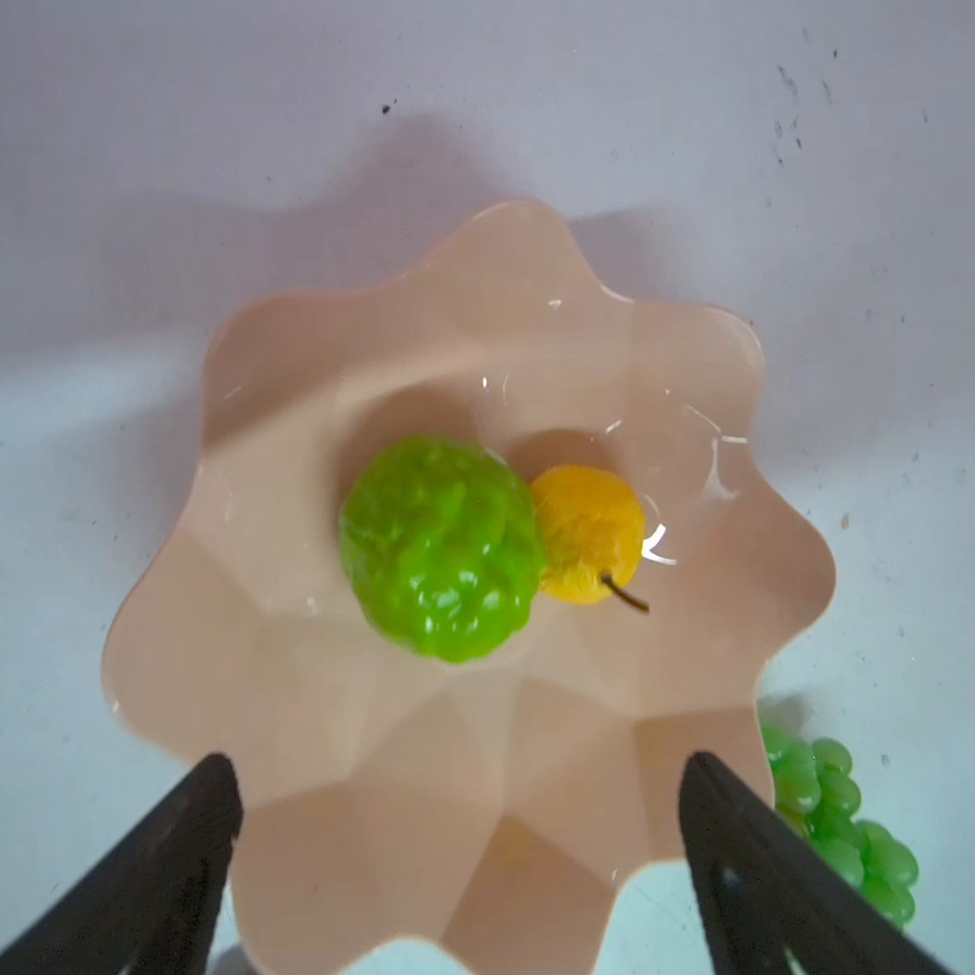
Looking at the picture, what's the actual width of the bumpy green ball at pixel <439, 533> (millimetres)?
70 millimetres
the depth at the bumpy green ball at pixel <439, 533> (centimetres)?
16.6 centimetres
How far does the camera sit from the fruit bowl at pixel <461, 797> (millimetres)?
224 millimetres
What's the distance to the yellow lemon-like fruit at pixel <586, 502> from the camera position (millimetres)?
206 millimetres
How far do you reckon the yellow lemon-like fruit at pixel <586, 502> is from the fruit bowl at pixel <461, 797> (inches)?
4.9 inches
